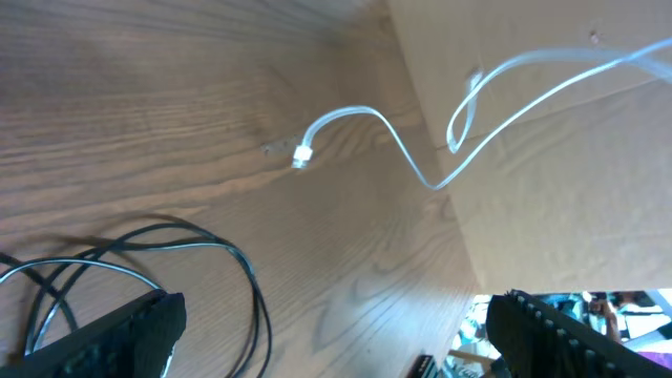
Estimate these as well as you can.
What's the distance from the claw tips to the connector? Roughly 0.397 m.
